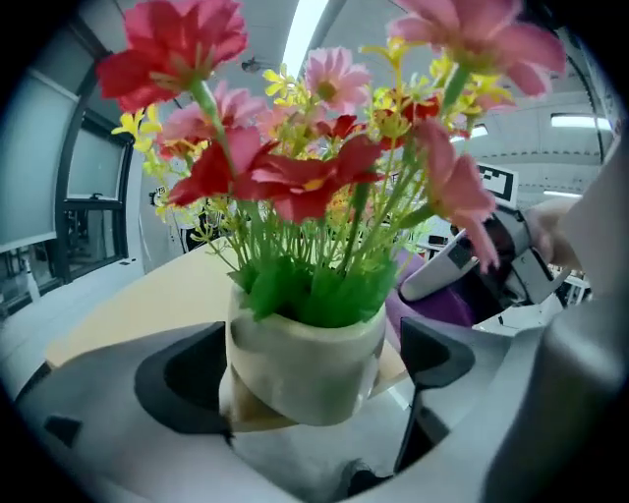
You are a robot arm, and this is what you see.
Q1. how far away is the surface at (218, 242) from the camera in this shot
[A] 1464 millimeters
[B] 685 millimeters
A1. B

